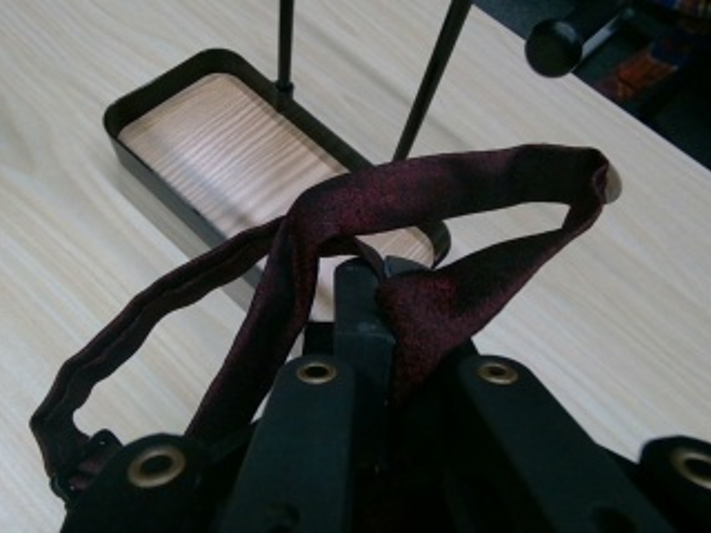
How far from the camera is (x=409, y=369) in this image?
82mm

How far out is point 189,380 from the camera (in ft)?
0.808

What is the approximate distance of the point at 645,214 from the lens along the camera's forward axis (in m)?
0.353

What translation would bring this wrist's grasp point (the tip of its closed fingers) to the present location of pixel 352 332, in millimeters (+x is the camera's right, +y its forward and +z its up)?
(-5, -30, -5)

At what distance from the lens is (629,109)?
45.93 inches

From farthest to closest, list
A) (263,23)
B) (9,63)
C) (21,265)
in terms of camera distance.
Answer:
(263,23)
(9,63)
(21,265)

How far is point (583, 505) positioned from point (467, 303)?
0.143 ft

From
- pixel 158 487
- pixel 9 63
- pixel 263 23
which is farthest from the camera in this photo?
pixel 263 23

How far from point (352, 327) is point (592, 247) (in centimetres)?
29.6

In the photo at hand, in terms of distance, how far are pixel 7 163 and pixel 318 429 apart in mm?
308

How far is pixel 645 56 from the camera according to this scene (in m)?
1.084

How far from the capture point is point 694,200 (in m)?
0.368

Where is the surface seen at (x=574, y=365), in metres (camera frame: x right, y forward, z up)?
(0.130, 0.292, -0.059)

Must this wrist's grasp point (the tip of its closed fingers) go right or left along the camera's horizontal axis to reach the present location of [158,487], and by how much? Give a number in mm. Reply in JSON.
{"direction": "left", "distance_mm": 27}

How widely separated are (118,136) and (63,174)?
0.040 meters

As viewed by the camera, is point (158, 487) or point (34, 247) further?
point (34, 247)

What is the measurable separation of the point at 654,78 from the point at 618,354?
1.034 m

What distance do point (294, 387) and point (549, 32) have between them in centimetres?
9.9

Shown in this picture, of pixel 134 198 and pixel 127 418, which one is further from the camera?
pixel 134 198

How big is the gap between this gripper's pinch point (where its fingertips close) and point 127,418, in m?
0.181

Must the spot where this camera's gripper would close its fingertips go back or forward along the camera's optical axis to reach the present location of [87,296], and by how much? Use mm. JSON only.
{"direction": "forward", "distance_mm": 142}

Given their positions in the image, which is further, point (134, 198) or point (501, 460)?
point (134, 198)

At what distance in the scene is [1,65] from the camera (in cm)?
30.5

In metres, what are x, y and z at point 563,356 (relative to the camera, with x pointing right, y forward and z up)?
(0.124, 0.293, -0.054)

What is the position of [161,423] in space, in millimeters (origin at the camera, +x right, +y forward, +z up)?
(-96, 235, -78)

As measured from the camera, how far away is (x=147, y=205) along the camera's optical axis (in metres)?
0.284

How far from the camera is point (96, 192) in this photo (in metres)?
0.281
